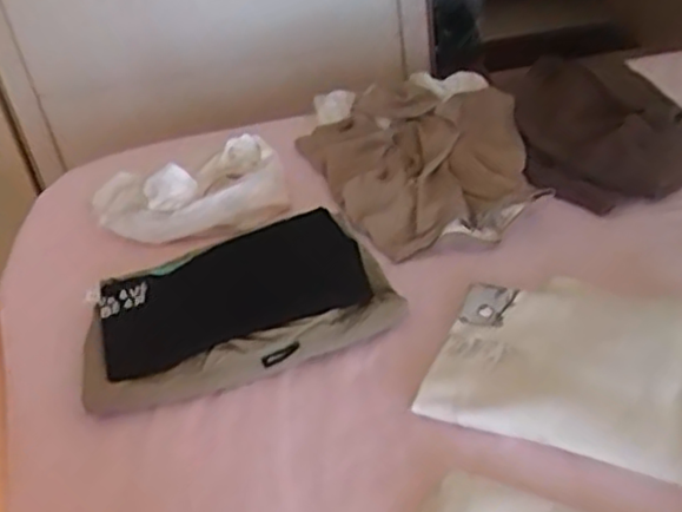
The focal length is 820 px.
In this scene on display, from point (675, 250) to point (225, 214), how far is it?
480 millimetres

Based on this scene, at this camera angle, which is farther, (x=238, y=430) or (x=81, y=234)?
(x=81, y=234)

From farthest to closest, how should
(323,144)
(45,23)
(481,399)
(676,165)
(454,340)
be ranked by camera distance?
(45,23) → (323,144) → (676,165) → (454,340) → (481,399)

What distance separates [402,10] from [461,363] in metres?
0.919

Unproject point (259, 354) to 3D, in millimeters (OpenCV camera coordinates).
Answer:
(-72, 88, 732)

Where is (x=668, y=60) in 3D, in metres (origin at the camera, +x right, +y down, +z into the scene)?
(0.492, -0.293, 1.238)

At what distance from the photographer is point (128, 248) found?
0.932 meters

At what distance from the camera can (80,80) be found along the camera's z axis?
1.455 metres

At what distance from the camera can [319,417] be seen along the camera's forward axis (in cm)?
70.5

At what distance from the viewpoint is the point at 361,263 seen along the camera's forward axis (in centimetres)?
81.7

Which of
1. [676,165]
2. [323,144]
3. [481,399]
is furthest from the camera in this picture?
[323,144]

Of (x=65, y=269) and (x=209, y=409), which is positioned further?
(x=65, y=269)

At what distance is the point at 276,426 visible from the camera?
2.308 ft

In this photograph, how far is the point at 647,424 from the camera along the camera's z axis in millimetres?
636

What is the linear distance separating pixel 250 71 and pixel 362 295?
798mm

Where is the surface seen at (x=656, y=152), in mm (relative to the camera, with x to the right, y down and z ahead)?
(352, -115, 920)

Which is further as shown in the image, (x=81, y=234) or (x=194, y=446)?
(x=81, y=234)

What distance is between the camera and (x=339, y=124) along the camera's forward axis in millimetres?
1082

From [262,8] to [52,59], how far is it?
0.379m

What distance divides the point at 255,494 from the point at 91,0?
1.024 meters

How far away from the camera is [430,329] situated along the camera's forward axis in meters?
0.761

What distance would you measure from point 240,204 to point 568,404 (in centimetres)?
44.8

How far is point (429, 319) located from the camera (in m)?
0.779
